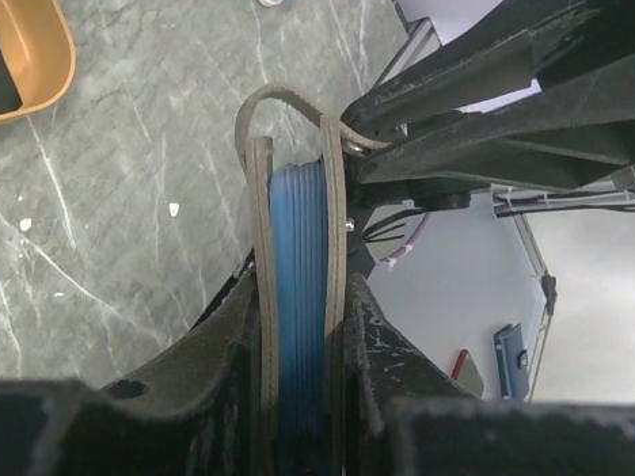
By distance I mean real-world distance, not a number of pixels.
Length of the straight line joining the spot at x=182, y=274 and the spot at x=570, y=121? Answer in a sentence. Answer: The segment joining the spot at x=182, y=274 and the spot at x=570, y=121 has a length of 34 cm.
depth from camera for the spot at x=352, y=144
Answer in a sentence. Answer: The spot at x=352, y=144 sits 16 cm from the camera.
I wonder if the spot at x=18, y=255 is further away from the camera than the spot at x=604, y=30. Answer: yes
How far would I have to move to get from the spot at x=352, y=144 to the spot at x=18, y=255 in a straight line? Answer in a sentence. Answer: Taking depth into account, the spot at x=352, y=144 and the spot at x=18, y=255 are 26 cm apart.
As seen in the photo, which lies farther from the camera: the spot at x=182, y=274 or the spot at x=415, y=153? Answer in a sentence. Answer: Of the spot at x=182, y=274 and the spot at x=415, y=153, the one with the larger depth is the spot at x=182, y=274.
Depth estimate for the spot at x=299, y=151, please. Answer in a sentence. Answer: The camera is separated from the spot at x=299, y=151 by 54 cm.
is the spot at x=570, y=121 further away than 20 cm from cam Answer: no
